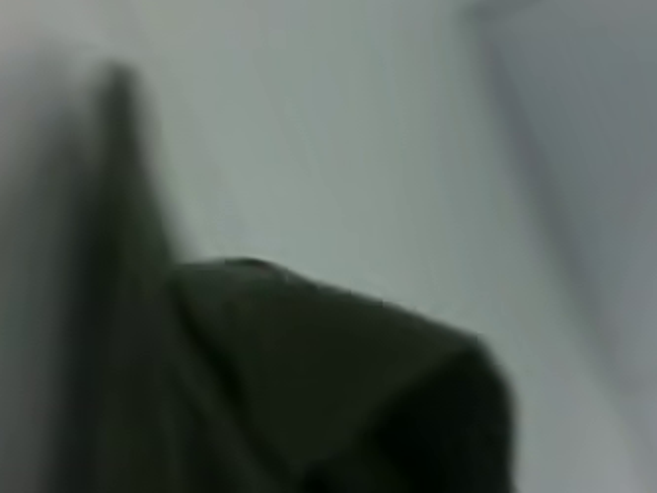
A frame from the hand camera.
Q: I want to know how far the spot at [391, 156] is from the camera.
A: 25.6 inches.
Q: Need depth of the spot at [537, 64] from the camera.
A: 36.8 inches.
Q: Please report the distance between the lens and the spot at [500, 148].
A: 37.5 inches.
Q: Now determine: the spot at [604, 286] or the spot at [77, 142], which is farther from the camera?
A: The spot at [604, 286].
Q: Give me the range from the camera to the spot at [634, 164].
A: 38.1 inches.
